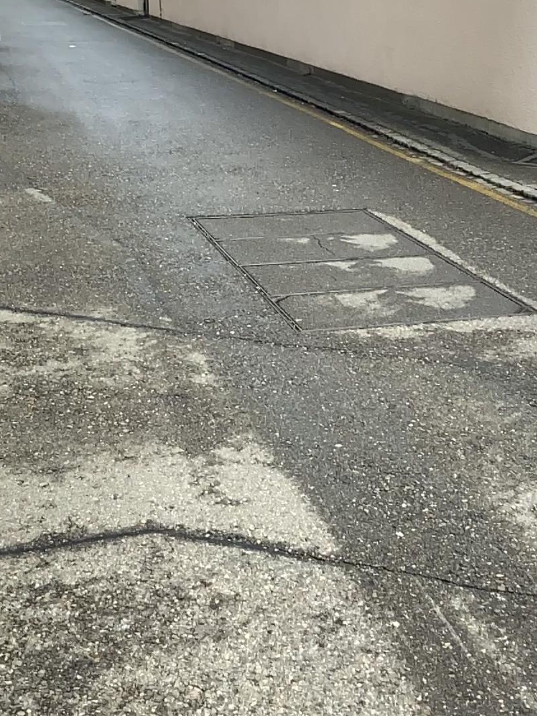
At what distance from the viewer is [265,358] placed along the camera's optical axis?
4.25 meters

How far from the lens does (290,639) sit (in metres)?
2.54

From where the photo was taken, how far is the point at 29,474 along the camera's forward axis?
10.8ft

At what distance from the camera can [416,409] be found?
382 centimetres

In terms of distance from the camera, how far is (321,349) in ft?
14.4

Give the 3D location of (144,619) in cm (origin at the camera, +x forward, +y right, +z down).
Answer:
(261, -29, 63)

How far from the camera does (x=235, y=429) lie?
3.62 m

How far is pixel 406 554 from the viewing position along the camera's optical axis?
2905 millimetres

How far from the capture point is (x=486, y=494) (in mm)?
3231

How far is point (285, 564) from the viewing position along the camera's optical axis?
2849mm
